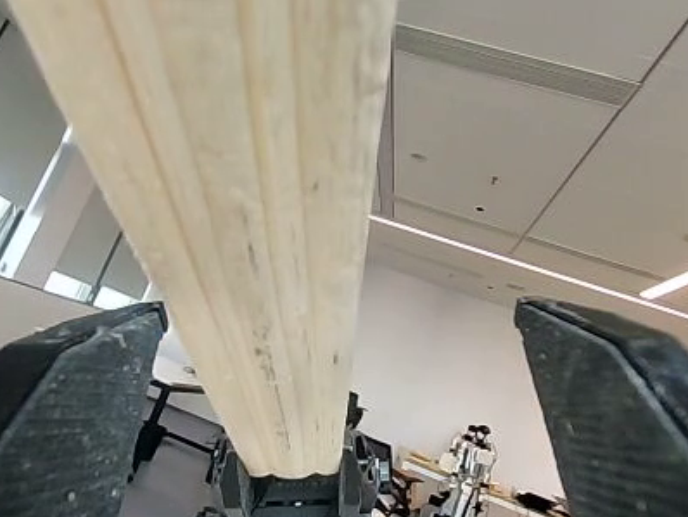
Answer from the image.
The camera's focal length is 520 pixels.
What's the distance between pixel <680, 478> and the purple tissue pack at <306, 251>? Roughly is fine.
I can't tell, because I don't see any purple tissue pack.
Tell me the distance from the viewpoint to pixel <301, 391>. Roughly is fine.
about 13 centimeters
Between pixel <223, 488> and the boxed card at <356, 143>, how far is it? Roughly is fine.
I'd need a view that shows the boxed card, and this one doesn't.
Locate a wooden leg with one point.
<223, 89>
